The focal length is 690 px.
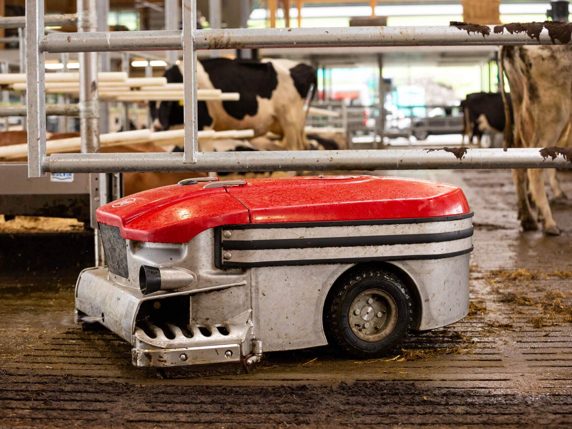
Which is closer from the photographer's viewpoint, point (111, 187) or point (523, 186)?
point (111, 187)

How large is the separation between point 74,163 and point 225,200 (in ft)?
1.78

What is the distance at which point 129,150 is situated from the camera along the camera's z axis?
5224mm

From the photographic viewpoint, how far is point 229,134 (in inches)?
334

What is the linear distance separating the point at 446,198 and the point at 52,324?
188 cm

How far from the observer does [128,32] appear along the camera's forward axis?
2375 mm

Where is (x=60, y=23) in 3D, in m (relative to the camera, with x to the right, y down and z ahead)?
(-1.38, -1.17, 4.26)

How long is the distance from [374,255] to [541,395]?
760mm

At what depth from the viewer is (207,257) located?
2.49 meters

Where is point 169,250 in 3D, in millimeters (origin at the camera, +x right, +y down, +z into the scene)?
(-422, 129, 2500)

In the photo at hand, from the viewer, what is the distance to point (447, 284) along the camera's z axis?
9.04 feet

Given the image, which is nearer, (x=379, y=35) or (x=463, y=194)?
(x=379, y=35)

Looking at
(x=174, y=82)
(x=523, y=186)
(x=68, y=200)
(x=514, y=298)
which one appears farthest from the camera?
(x=174, y=82)

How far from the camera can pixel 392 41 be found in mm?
2256

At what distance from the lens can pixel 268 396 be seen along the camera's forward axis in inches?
85.4

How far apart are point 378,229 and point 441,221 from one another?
0.92 feet

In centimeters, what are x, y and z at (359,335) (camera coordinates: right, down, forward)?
(28, 46, 263)

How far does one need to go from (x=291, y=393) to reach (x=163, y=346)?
46cm

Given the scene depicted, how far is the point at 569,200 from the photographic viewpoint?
884cm

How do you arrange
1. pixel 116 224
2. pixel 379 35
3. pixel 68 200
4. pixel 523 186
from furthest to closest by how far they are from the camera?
1. pixel 523 186
2. pixel 68 200
3. pixel 116 224
4. pixel 379 35

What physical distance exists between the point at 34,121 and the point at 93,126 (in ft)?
6.12

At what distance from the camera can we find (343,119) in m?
17.8

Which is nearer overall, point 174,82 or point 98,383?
point 98,383
